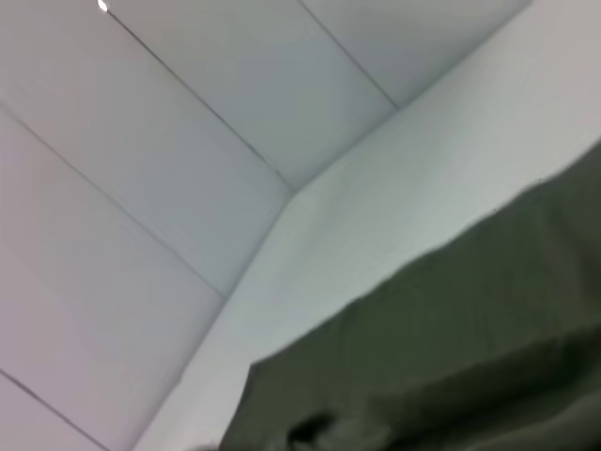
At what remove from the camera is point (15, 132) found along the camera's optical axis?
3.523 feet

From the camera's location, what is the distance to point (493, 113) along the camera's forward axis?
0.741 metres

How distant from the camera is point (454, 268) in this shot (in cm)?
52.8

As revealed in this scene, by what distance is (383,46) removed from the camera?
114.6 centimetres

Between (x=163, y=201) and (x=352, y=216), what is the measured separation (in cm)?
48.5

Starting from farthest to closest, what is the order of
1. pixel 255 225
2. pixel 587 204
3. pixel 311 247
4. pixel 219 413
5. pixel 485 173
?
pixel 255 225, pixel 311 247, pixel 219 413, pixel 485 173, pixel 587 204

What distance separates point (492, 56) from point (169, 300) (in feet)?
2.475

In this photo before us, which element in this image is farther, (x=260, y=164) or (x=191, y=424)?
(x=260, y=164)

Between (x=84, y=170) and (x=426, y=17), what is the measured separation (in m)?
0.728

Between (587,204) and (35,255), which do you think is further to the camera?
(35,255)

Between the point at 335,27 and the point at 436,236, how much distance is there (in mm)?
683

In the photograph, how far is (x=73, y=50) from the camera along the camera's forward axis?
3.971 ft

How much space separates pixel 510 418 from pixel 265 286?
2.423 ft

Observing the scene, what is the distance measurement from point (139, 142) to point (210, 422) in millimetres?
683

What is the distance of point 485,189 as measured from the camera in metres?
0.597

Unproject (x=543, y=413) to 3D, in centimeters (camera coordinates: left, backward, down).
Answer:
(-14.2, -34.4, 11.1)

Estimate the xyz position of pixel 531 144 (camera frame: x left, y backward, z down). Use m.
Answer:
(-0.231, -0.586, -0.086)

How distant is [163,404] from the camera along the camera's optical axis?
105.7cm

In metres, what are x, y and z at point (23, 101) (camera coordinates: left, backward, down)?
(0.540, -1.104, -0.244)

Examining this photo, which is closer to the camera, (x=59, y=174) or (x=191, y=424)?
(x=191, y=424)

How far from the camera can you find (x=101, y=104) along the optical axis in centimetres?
121.0

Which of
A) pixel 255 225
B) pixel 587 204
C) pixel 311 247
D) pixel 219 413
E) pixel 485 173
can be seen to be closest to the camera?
pixel 587 204

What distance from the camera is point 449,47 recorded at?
1.107m
